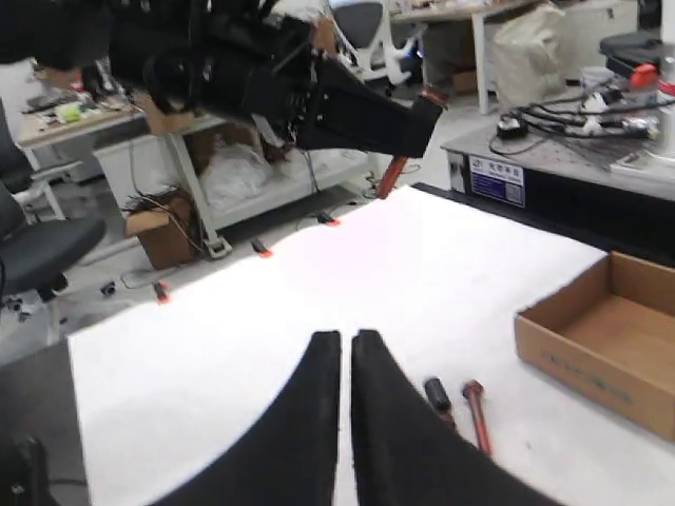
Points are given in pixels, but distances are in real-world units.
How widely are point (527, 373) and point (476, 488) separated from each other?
44.5cm

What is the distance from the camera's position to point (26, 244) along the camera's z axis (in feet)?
6.304

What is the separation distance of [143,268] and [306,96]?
91.03 inches

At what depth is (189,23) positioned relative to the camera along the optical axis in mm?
270

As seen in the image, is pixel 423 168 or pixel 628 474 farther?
pixel 423 168

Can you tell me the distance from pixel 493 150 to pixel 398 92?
3.016 metres

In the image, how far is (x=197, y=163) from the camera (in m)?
2.485

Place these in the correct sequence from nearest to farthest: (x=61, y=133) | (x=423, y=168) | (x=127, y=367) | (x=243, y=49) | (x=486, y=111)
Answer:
(x=243, y=49)
(x=127, y=367)
(x=61, y=133)
(x=423, y=168)
(x=486, y=111)

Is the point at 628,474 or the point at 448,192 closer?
the point at 628,474

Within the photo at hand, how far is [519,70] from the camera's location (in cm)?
278.7

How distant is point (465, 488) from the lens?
6.3 centimetres

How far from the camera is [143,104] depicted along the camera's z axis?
2.067 meters

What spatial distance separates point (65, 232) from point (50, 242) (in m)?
0.078

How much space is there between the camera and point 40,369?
66.0cm

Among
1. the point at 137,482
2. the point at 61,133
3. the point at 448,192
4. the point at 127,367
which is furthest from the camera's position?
the point at 61,133

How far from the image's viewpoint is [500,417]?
0.433m

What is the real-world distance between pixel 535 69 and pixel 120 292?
7.621 ft

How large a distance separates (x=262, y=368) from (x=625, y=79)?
2.256ft

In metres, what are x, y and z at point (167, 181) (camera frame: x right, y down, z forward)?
(-0.873, -0.235, 2.563)

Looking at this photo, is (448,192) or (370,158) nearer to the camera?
(448,192)

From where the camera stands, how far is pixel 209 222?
7.669 ft

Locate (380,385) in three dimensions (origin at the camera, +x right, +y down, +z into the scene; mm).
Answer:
(7, 27, 90)

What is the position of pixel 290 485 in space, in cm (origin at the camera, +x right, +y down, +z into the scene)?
(-0.6, 3.1, 6.3)
